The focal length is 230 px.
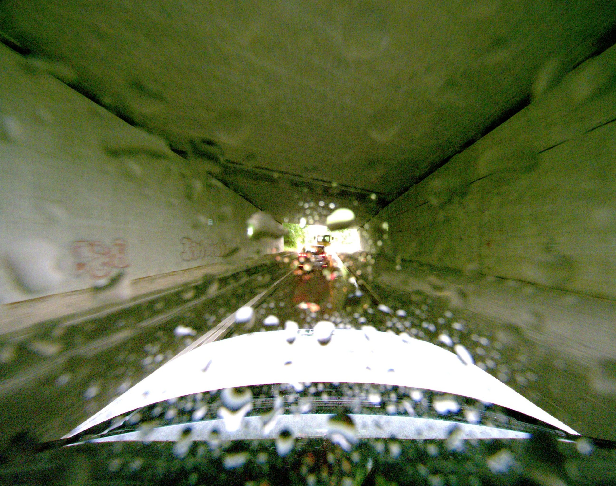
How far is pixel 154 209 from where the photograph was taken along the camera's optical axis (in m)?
10.4

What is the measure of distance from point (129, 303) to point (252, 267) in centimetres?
878

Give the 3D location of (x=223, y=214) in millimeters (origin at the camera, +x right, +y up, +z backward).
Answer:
(-6696, 2017, -17285)

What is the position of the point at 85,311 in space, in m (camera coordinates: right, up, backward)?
(-4.96, -1.51, -5.03)

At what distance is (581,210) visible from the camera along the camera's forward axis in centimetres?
564

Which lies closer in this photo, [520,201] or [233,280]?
[520,201]

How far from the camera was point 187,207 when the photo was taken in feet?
42.2

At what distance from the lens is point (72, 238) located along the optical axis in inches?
277

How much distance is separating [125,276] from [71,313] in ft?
14.8

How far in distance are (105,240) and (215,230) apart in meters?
7.97

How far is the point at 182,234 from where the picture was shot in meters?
12.4

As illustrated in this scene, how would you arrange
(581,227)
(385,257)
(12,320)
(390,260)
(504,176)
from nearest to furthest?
(12,320) < (581,227) < (504,176) < (390,260) < (385,257)

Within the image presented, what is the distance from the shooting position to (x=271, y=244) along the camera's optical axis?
3200 cm

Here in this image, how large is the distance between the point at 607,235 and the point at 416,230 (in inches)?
438

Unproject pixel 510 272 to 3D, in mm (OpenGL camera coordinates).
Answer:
(6757, -1050, -7865)

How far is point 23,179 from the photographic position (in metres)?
5.94

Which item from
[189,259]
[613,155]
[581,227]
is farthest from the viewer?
[189,259]

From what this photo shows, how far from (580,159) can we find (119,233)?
14.2 m

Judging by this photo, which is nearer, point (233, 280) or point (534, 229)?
point (534, 229)

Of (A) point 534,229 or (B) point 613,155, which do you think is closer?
(B) point 613,155

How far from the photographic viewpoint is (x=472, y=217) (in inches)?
389

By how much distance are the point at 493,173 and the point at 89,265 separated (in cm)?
1443

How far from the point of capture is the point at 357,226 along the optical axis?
146 feet
